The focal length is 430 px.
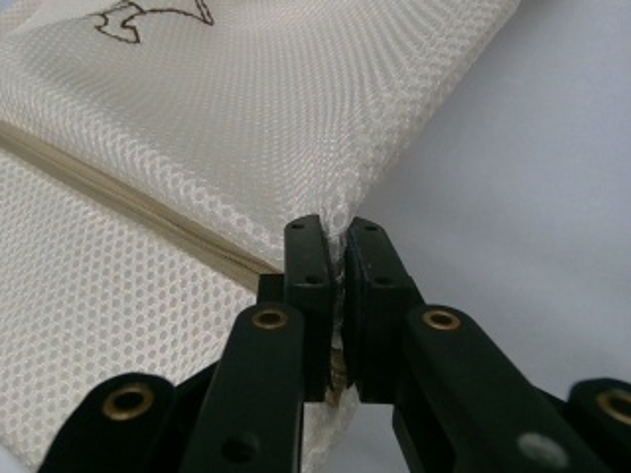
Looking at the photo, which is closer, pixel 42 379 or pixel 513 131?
pixel 42 379

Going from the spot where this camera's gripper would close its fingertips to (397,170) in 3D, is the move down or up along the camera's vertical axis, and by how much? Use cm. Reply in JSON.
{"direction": "up", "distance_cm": 3.6}

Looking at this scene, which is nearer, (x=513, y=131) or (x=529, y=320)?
(x=529, y=320)

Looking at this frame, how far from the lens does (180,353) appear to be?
12.1 cm

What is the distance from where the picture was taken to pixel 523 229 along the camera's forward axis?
6.66 inches

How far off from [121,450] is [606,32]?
0.246m

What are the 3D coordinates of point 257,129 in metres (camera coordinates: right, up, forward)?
(-0.026, 0.048, 0.192)

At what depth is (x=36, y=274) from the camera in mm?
163

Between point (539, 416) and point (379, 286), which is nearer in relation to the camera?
point (539, 416)

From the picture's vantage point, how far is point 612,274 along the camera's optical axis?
155 millimetres

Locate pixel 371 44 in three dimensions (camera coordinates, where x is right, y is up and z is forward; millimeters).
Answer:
(26, 89, 200)

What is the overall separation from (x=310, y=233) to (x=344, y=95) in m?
0.105

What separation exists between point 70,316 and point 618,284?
0.192m

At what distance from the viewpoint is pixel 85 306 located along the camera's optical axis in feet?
0.478

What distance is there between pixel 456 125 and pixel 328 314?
14.7 centimetres

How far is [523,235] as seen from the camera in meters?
0.168

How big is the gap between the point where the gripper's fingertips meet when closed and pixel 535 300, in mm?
89

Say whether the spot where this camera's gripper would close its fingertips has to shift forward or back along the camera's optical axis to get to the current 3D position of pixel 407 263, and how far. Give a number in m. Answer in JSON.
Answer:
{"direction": "forward", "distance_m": 0.061}

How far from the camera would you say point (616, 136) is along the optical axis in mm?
177

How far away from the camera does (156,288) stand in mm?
137

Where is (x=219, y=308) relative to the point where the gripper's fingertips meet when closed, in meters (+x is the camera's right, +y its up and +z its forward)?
(-0.031, -0.015, 0.013)

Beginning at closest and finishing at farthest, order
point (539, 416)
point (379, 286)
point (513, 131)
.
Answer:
point (539, 416) < point (379, 286) < point (513, 131)

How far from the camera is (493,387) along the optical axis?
0.059 metres

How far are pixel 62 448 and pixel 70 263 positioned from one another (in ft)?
0.426

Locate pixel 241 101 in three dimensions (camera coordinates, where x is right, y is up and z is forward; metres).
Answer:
(-0.036, 0.065, 0.203)

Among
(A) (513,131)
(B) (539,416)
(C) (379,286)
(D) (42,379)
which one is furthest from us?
(A) (513,131)

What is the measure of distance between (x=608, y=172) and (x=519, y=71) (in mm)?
63
